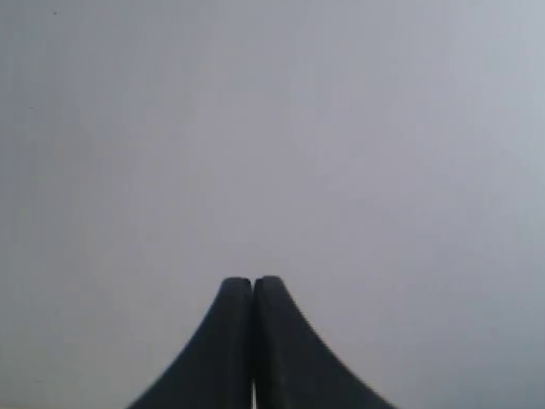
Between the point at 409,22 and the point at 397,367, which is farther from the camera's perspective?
the point at 397,367

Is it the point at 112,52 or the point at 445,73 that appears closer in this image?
the point at 112,52

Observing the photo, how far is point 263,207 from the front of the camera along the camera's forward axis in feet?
2.266

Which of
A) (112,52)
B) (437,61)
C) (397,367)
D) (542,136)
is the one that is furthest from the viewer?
(397,367)

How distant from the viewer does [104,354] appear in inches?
28.55

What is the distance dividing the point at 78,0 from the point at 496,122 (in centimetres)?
54.8

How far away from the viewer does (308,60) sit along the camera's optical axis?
2.097ft

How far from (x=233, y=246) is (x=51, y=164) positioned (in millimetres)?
256

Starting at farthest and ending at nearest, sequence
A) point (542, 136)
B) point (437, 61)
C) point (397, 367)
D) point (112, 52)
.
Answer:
1. point (397, 367)
2. point (542, 136)
3. point (437, 61)
4. point (112, 52)

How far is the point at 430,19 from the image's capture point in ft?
2.112

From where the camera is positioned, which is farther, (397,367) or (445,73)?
(397,367)

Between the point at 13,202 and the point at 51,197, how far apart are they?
0.048 metres

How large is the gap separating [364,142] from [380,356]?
12.62 inches

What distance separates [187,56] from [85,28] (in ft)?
0.402

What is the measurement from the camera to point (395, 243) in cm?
73.2

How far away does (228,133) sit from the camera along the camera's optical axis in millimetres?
653

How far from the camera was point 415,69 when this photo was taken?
0.661m

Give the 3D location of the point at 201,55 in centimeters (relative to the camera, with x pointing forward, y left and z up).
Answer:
(61.9, 8.7, 18.2)

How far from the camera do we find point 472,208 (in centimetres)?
73.0

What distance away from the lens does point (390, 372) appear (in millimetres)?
793

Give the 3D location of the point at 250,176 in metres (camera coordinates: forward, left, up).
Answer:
(0.675, 0.029, 0.037)

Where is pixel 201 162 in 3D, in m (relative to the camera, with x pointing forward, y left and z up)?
(0.660, 0.092, 0.054)

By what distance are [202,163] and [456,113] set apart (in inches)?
13.30
